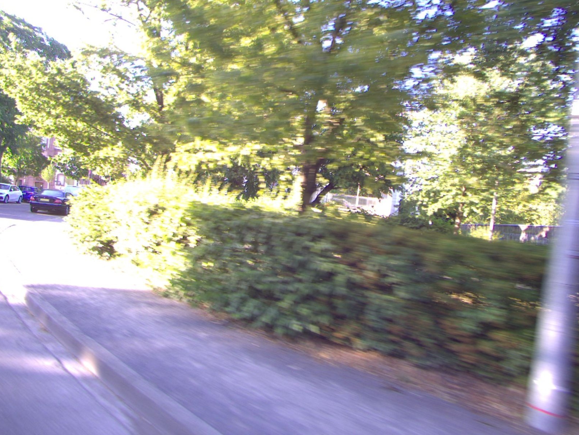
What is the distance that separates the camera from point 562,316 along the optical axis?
105 inches

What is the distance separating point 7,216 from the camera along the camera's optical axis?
652 inches

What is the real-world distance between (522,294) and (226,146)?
3549 millimetres

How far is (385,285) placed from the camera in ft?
11.5

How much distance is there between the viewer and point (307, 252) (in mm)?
3844

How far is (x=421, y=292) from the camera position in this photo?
327 centimetres

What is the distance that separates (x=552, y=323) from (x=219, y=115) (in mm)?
3368

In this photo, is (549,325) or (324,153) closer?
(549,325)

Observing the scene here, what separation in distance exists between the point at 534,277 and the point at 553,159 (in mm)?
5242

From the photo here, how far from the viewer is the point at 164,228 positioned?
19.0ft

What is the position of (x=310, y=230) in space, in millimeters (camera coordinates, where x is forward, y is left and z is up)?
(3920, -226, -134)

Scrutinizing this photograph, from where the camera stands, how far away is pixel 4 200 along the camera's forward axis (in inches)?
1056

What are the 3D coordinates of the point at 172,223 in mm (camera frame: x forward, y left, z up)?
(5825, 1907, -99)

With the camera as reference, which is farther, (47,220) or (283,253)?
(47,220)

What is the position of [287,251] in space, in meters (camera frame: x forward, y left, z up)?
(4.01, 0.02, -0.36)

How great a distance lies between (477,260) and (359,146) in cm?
316

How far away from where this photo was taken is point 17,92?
8.07 m

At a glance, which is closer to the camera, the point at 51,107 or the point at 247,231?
the point at 247,231

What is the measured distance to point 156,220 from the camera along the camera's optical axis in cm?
639

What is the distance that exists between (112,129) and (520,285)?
894cm

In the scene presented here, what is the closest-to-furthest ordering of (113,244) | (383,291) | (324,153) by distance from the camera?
1. (383,291)
2. (324,153)
3. (113,244)

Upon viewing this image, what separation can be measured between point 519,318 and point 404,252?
3.54 ft

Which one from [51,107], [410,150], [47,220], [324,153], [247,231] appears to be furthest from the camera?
[47,220]
